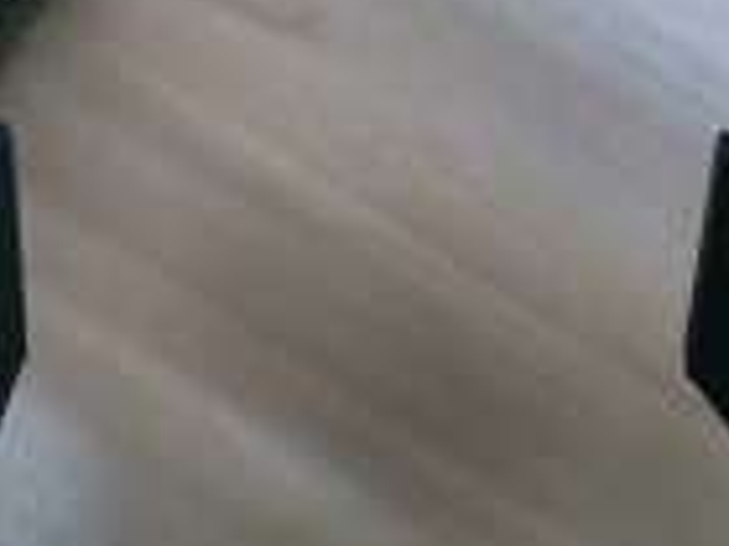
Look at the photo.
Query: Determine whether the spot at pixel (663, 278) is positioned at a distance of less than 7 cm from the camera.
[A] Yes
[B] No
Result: B
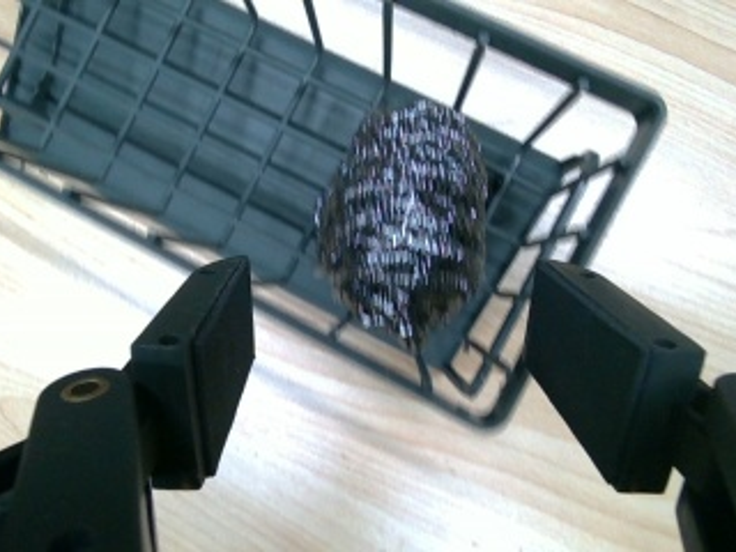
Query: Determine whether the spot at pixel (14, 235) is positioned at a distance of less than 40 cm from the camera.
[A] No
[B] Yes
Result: B
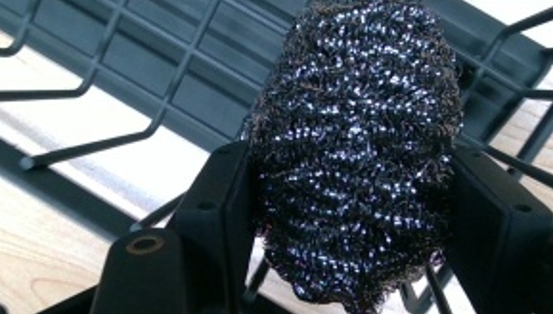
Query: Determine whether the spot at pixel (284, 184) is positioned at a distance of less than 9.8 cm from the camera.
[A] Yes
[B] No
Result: A
